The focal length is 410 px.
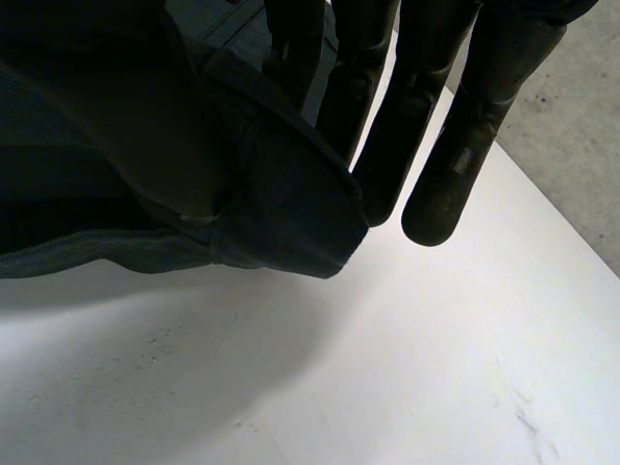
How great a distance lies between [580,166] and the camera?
1.759 ft

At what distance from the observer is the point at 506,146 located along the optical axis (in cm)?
58.6

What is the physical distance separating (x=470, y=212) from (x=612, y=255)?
28.6 centimetres

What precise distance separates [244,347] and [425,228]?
103 mm

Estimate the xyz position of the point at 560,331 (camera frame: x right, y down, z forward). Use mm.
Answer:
(216, 85, 356)

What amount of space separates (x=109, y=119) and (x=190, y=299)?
127mm

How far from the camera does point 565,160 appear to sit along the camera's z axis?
1.789 ft

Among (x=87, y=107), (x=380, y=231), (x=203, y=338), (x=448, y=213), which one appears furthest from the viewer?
(x=380, y=231)

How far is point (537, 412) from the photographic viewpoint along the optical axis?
27.4 cm

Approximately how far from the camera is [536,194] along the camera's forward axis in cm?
55.3

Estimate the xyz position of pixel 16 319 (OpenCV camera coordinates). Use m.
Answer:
(-0.106, 0.031, 0.144)

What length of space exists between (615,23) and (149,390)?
1.993ft

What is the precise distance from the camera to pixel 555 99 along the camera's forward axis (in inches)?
21.03

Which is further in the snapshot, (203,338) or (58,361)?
(203,338)

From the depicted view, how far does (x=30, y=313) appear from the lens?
148 mm

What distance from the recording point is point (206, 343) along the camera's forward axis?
0.178 meters

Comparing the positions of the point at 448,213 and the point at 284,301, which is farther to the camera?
the point at 284,301

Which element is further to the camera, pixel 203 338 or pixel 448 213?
pixel 203 338

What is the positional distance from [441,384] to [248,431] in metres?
0.127

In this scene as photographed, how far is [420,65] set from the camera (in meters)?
0.127

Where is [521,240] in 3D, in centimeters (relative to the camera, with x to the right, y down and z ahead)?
(22.0, 0.8, 42.8)

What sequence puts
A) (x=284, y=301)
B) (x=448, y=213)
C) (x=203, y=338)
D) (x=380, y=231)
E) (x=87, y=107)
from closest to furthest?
(x=87, y=107)
(x=448, y=213)
(x=203, y=338)
(x=284, y=301)
(x=380, y=231)

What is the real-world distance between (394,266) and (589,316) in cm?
26.2
